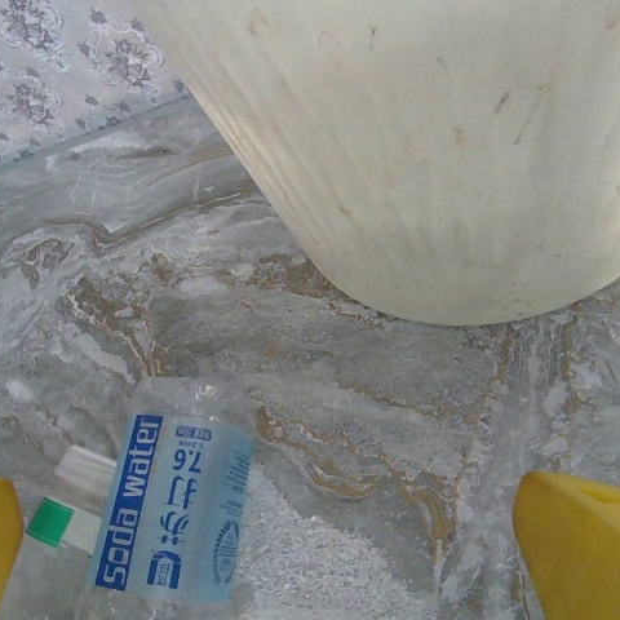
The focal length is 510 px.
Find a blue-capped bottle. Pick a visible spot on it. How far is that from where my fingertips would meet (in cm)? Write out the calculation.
Where the fingertips would meet: pixel (268, 501), depth ≈ 9.3 cm
Blue-capped bottle: pixel (164, 558), depth ≈ 20.8 cm
Forward = object depth − fingertip depth = 20.8 − 9.3 = 11.5 cm
Right of the fingertips ≈ -4.2 cm
Down from the fingertips ≈ 6.8 cm
Straight-line distance = √(forward² + right² + down²) = √(11.5² + (-4.2)² + 6.8²) = 14.0 cm
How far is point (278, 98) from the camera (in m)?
0.15
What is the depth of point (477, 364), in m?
0.25
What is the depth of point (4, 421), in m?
0.36
